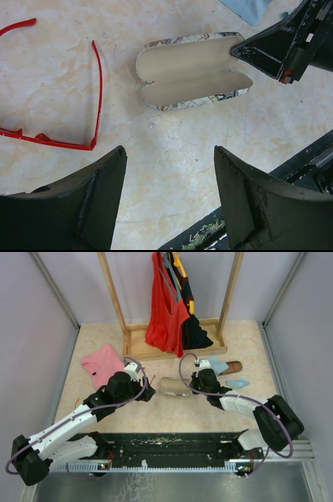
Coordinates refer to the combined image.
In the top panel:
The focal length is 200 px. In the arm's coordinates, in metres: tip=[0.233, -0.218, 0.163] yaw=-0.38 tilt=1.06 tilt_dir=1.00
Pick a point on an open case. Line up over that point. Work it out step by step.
Open case: pixel (193, 70)
Spot straight below the gripper: (138, 155)
Offset right in the picture ≈ 0.074 m
Offset up in the picture ≈ 0.125 m
Picture right, in the arm's axes = (cos(yaw), sin(yaw)) = (cos(-0.38), sin(-0.38)) = (0.929, -0.371)
Picture up, in the arm's axes = (-sin(yaw), cos(yaw)) = (0.371, 0.929)
Move = offset right × picture right + offset up × picture up = 0.074 × (0.929, -0.371) + 0.125 × (0.371, 0.929) = (0.115, 0.089) m
Goal = tip + move = (0.233, -0.218) + (0.115, 0.089) = (0.348, -0.129) m
Length of the move = √(0.115² + 0.089²) = 0.145 m
Lined up before moving (within 0.02 m)? 0.145 ≥ 0.02, so no
